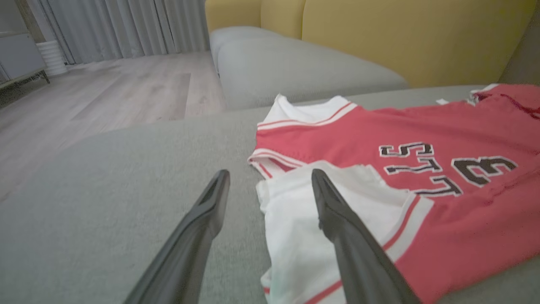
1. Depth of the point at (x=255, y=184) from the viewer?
About 209 mm
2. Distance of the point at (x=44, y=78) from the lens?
About 2111 mm
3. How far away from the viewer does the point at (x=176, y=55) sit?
About 2832 mm
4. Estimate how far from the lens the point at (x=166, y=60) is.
About 2618 mm
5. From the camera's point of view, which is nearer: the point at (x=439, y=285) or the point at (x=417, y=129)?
The point at (x=439, y=285)
